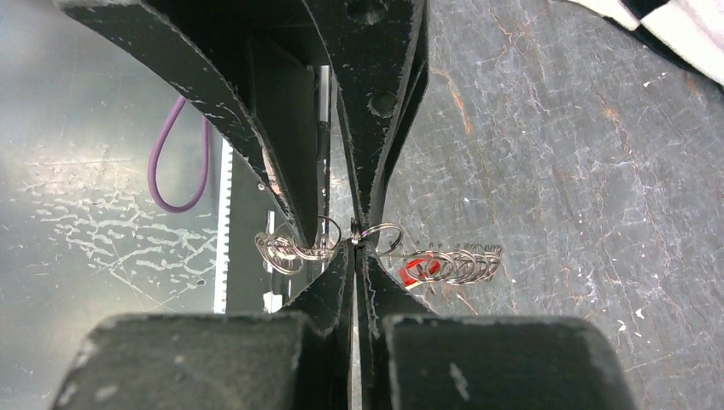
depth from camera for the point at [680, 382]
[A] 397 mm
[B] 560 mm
A
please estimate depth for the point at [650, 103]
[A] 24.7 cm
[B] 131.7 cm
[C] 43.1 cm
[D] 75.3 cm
C
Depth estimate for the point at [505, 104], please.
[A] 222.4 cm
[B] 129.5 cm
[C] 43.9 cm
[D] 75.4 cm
C
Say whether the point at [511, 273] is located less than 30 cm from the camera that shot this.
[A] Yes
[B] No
B
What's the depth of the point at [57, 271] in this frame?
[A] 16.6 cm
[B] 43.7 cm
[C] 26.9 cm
B
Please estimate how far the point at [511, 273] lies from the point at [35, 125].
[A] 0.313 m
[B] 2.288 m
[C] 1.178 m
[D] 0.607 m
D
